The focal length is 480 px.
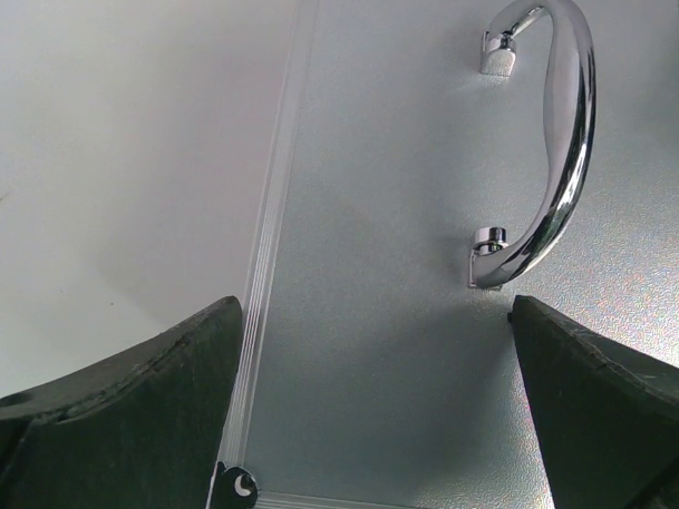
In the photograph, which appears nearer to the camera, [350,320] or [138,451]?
[138,451]

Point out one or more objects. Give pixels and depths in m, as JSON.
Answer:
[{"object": "chrome handle", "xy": [561, 150], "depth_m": 0.103}]

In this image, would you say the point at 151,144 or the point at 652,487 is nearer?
the point at 652,487

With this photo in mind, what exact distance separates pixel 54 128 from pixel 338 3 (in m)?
0.279

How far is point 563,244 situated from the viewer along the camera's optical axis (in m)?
0.149

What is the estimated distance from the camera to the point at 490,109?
0.531 ft

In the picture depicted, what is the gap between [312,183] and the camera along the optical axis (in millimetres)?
161

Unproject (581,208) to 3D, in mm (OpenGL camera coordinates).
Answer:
(80, 15, -151)

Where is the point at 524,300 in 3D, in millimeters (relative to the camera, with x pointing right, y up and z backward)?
(54, -13, -136)

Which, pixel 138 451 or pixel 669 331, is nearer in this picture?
pixel 138 451

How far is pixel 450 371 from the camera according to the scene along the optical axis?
141 millimetres

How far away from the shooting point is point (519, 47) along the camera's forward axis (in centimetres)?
16.6

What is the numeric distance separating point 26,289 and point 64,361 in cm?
5.7

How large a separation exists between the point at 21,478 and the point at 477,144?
145mm

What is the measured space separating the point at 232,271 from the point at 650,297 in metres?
0.249

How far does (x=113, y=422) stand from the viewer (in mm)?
81

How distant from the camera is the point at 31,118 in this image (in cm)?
37.0

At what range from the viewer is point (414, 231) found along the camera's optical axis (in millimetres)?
154
